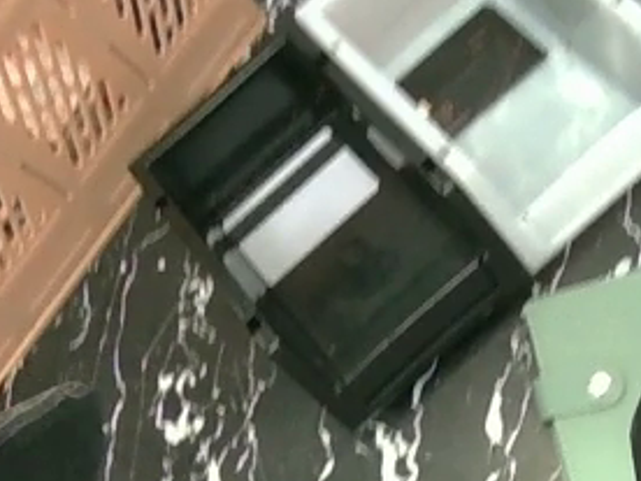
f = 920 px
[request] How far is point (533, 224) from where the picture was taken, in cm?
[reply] 45 cm from the camera.
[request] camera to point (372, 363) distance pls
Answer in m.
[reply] Close to 0.45 m.
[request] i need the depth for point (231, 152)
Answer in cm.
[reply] That's 53 cm.
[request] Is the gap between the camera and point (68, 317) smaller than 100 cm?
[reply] Yes
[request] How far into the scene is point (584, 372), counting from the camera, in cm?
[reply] Approximately 43 cm.
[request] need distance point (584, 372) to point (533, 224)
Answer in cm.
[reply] About 8 cm, straight-line.
